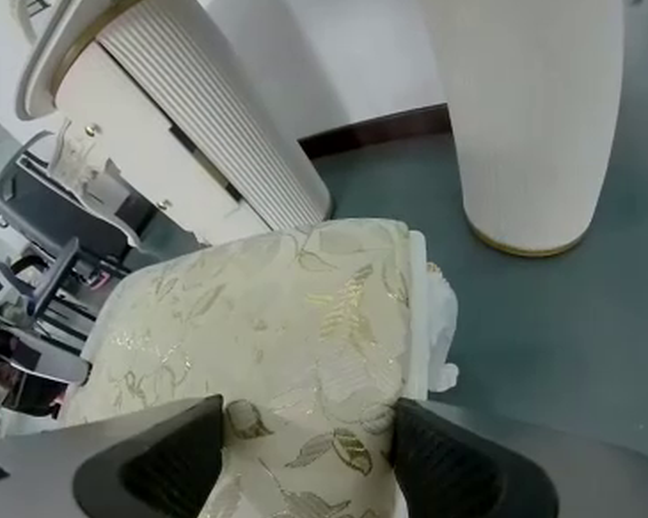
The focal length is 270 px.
Input: Give the depth of the spot at pixel (254, 407) relative to the camera. (in millimeters)
Output: 91 mm
Input: Taking depth into account, what's the distance between the fabric at (276, 341) and the spot at pixel (553, 268)? (in millimeters)
Output: 574 mm
Input: What's the distance to the spot at pixel (487, 334) from the camera position? (in millimeters)
Output: 440 mm
